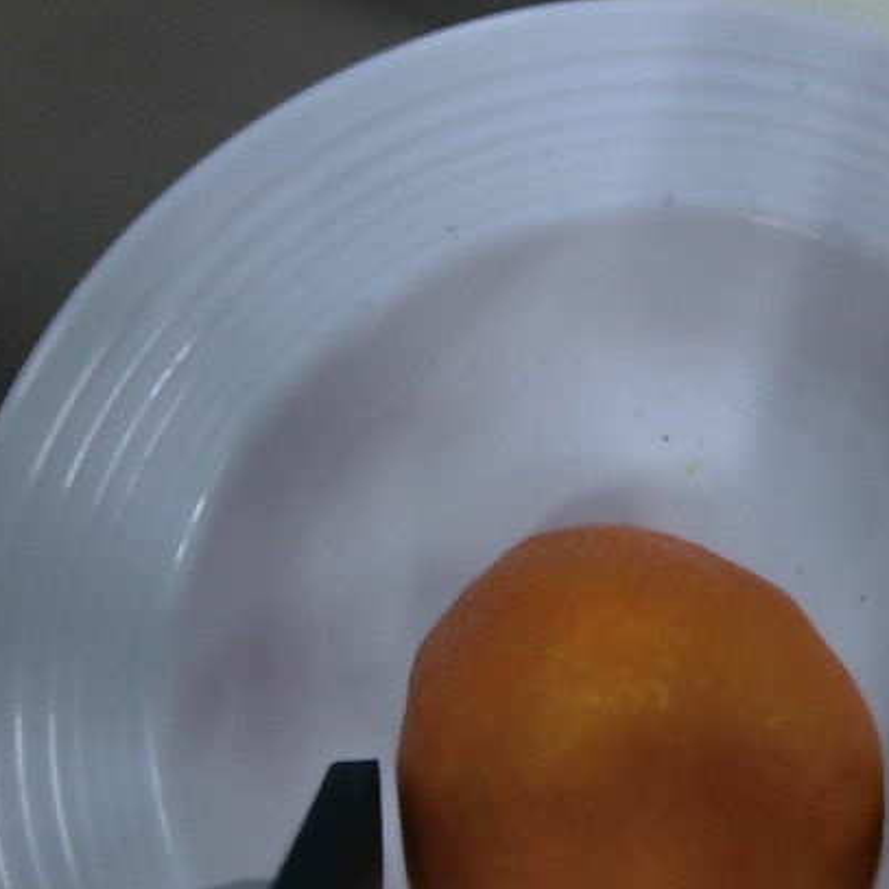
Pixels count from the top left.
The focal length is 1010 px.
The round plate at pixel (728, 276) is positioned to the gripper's right.
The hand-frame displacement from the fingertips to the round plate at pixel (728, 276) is 17 millimetres right, 83 millimetres up and 17 millimetres forward.
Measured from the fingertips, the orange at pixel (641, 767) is 40 millimetres away.
